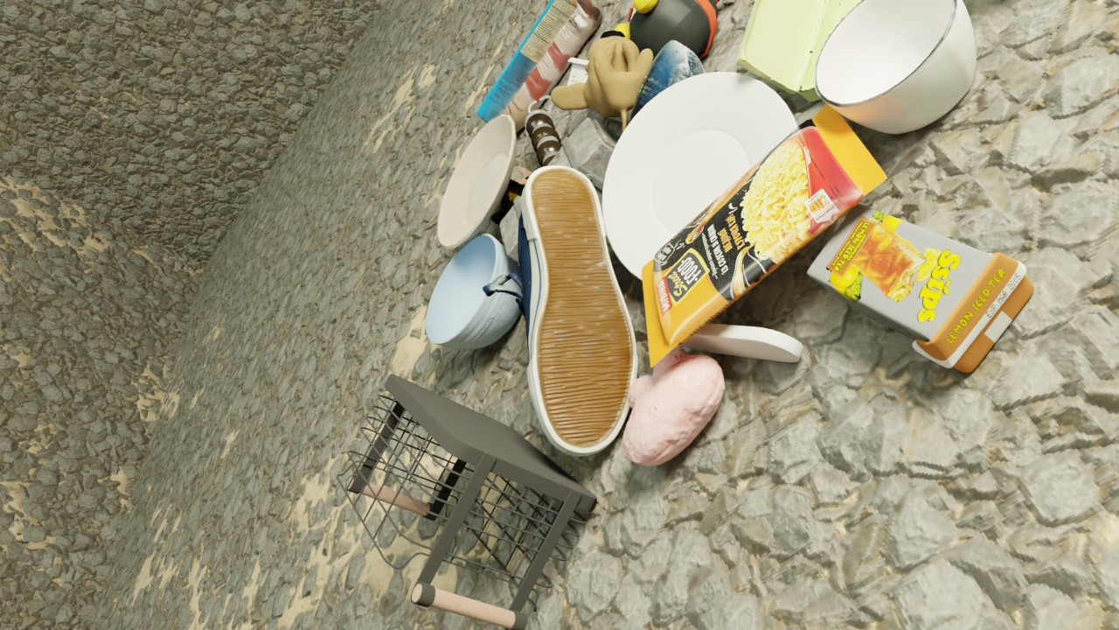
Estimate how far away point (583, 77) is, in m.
0.96
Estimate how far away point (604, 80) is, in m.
0.81
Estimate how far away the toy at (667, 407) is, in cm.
67.6
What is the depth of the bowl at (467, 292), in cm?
99.7
